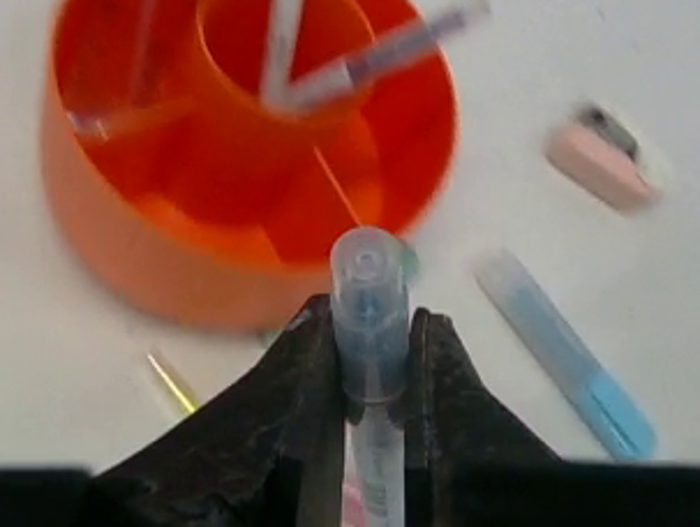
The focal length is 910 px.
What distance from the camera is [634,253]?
1.566ft

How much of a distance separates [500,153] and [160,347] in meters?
0.204

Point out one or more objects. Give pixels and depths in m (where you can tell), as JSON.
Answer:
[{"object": "thin clear pen", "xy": [373, 276]}, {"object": "pink eraser", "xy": [606, 162], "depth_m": 0.463}, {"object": "light-blue marker", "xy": [569, 352], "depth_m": 0.424}, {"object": "orange organiser", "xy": [139, 243], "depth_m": 0.298}]

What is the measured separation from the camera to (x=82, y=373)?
355 millimetres

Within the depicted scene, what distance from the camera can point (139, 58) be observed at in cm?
32.8

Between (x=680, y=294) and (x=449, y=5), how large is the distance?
0.202 meters

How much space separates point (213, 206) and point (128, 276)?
0.143 ft

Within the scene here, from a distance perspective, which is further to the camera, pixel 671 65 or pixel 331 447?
pixel 671 65

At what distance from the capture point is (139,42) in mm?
324

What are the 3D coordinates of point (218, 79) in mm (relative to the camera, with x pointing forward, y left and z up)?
(287, 41, 58)

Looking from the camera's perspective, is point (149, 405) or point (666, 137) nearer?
point (149, 405)

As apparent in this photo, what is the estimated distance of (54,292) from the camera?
0.362 m

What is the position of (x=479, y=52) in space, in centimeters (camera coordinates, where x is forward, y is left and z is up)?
(49.0, -7.1, 11.6)

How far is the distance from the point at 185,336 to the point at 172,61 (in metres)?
0.113

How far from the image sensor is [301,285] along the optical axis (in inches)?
12.36

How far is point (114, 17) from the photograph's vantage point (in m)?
0.319

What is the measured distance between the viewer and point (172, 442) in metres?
0.091

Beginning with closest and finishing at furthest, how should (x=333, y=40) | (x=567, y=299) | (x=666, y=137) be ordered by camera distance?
(x=333, y=40) → (x=567, y=299) → (x=666, y=137)
